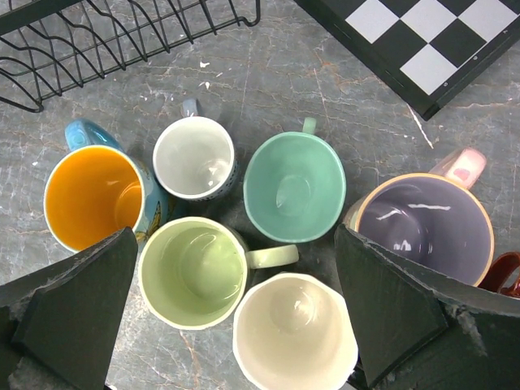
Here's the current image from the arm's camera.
Does the white cup at (296, 351) lie more than 60 millimetres away from the gripper's fingertips in a direct line?
Yes
If the robot picked up the white cup at (296, 351) and carried it over to the green cup at (296, 186), would it move up or down in the image?
up
In the photo, does the green cup at (296, 186) need to be moved right or left to come in line with the stationary gripper?
left
